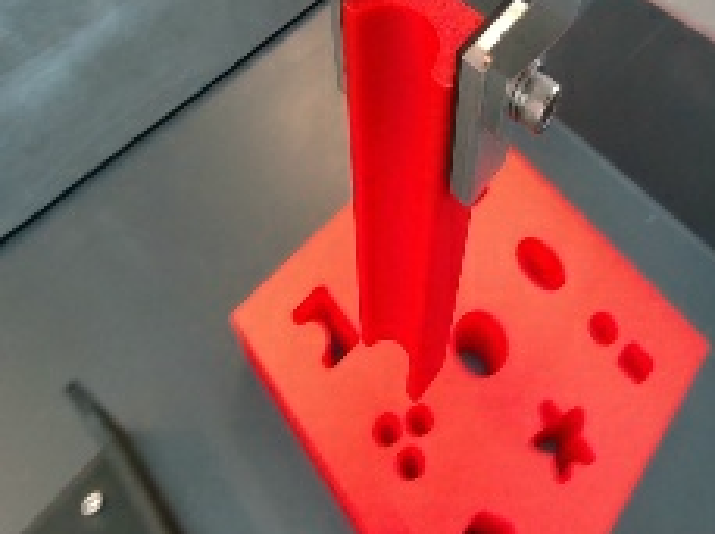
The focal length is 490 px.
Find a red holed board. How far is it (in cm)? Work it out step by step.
Pixel: (563, 373)
Edge pixels: (350, 513), (614, 248)
Size in pixels = sqrt((614 - 350)**2 + (513 - 248)**2) = 374 px
Real size ~ 23.0 cm
Distance = focal length * real size / size in pixels = 490 * 23.0 / 374 = 30.1 cm
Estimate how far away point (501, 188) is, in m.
0.37
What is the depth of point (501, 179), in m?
0.38
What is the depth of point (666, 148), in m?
0.41
